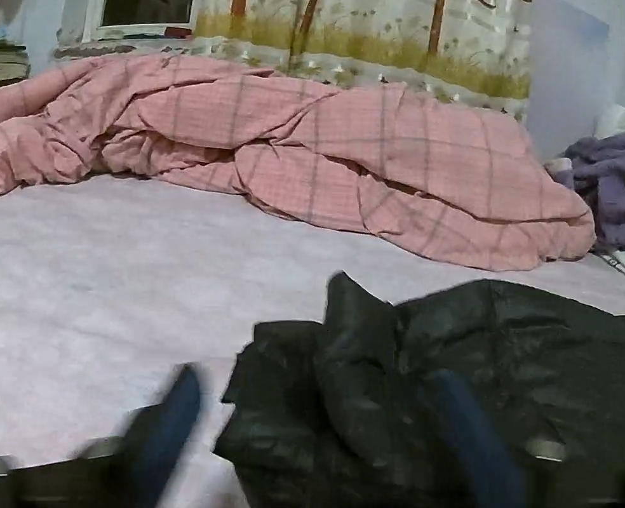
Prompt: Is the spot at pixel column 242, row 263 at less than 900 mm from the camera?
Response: yep

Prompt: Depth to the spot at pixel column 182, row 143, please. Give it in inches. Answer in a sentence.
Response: The distance from the camera to the spot at pixel column 182, row 143 is 28.1 in.

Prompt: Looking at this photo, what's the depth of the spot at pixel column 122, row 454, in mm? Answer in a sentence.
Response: In this image, the depth of the spot at pixel column 122, row 454 is roughly 64 mm.

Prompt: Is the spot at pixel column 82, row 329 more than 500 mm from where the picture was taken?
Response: nope

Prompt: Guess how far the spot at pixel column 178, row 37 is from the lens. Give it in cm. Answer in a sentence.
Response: The spot at pixel column 178, row 37 appears at a camera distance of 119.2 cm.

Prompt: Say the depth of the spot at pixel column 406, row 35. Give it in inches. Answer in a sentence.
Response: From the viewpoint of this photo, the spot at pixel column 406, row 35 is 41.0 in away.

